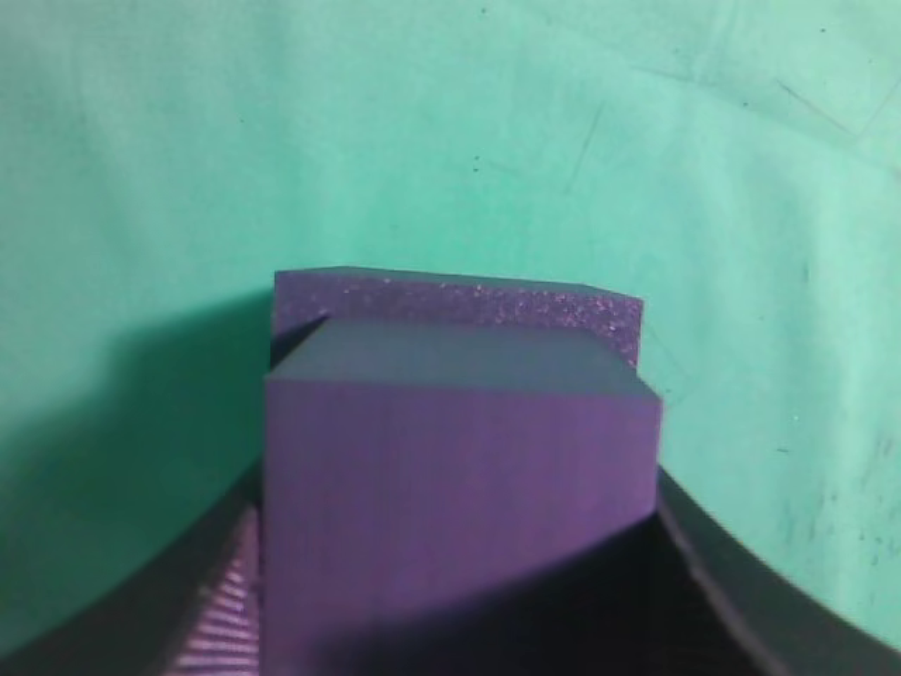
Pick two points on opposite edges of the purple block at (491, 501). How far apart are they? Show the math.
True size ≈ 5.3 cm
Edges: (265, 496), (654, 505)
Apparent size = √((654 - 265)² + (505 - 496)²) = 389 px
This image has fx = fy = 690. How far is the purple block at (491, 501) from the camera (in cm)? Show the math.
Depth = focal length · true size / apparent size = 690 · 5.3 / 389 = 9.4 cm
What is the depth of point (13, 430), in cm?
23.8
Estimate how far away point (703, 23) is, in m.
0.222
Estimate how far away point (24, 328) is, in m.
0.236
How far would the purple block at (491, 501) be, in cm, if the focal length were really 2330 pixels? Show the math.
Depth = focal length · true size / apparent size = 2330 · 5.3 / 389 = 31.7 cm
